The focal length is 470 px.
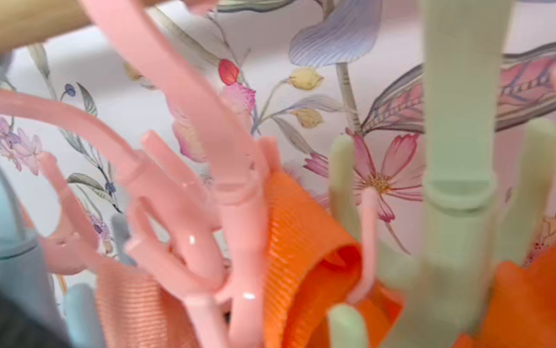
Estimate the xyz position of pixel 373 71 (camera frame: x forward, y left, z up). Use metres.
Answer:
(0.302, -0.059, 0.062)

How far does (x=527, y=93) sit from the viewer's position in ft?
0.90

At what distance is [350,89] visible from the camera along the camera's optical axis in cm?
31.4

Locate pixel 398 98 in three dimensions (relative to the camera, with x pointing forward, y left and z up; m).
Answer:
(0.306, -0.076, 0.046)

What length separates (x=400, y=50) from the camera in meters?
0.29

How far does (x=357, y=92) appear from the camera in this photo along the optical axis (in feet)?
1.03

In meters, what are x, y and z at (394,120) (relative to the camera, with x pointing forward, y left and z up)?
(0.315, -0.075, 0.033)

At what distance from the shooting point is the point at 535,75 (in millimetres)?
269

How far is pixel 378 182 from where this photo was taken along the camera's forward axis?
1.131 feet

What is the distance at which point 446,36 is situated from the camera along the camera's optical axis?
0.08 meters

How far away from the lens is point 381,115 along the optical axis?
31.6 centimetres

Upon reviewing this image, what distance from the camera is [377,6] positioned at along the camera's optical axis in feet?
0.92

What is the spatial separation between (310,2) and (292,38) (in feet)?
0.08
